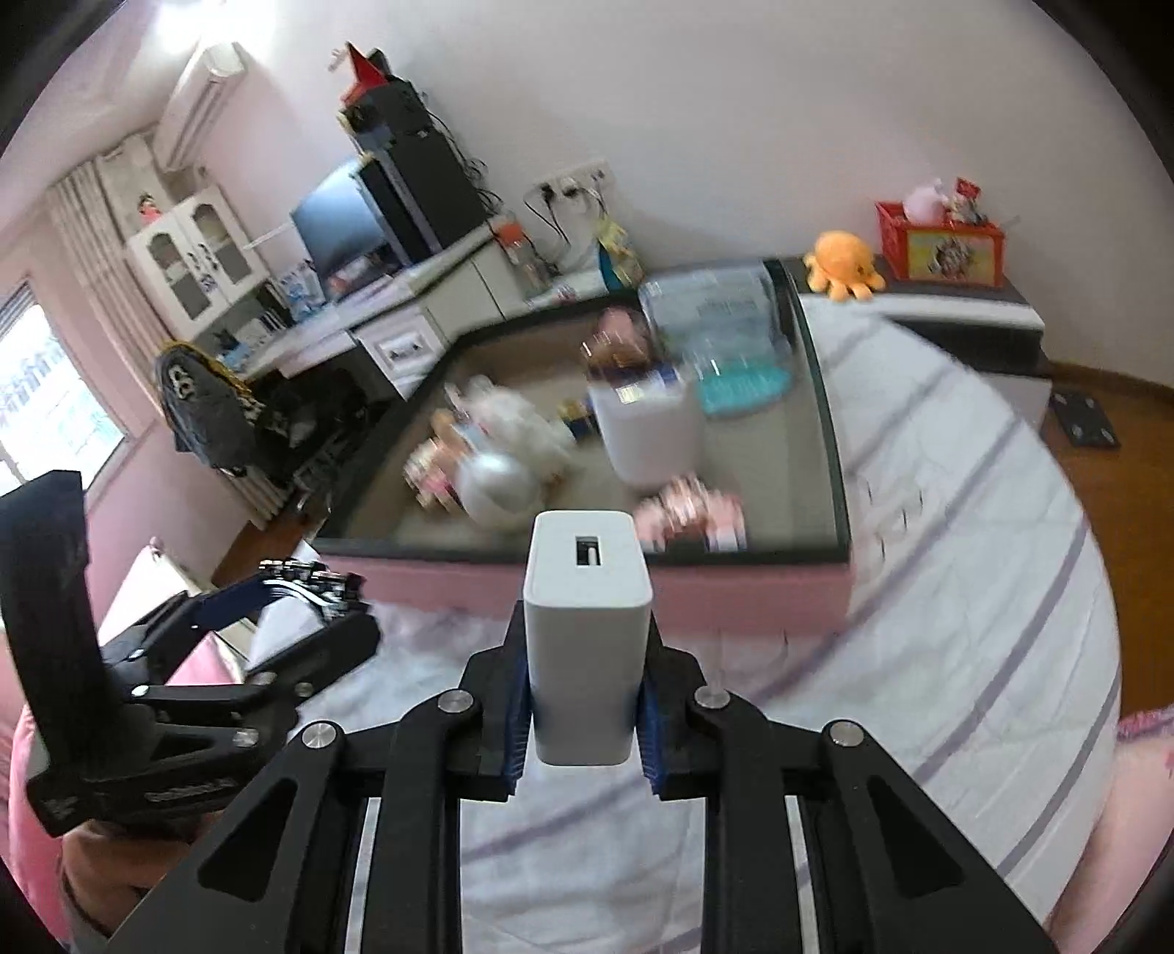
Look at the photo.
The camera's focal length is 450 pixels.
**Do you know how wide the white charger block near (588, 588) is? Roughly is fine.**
2 cm

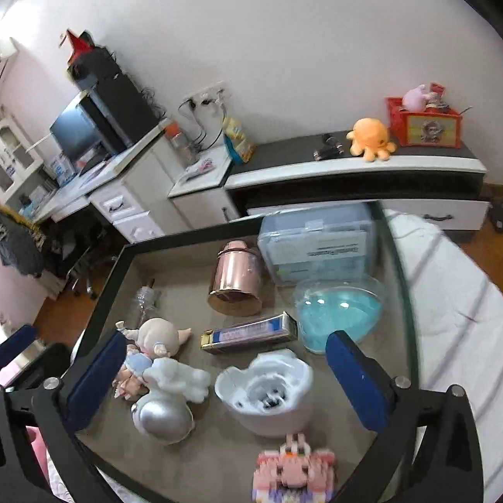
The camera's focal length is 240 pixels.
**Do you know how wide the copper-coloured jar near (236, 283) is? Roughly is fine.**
4 cm

